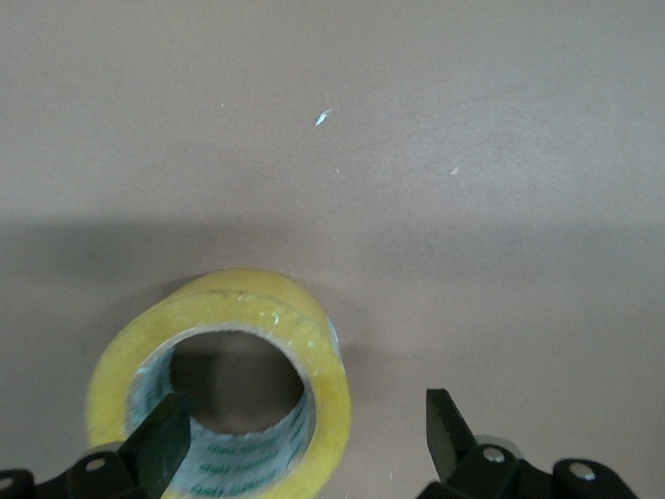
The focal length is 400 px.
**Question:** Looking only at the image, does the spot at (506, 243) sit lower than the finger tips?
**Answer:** no

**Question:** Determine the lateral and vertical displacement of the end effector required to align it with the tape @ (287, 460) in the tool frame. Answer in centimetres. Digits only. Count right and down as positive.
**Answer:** -1.1, 3.6

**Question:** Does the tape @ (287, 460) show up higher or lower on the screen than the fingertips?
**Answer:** lower

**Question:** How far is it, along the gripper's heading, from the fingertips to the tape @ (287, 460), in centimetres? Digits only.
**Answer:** 1.3

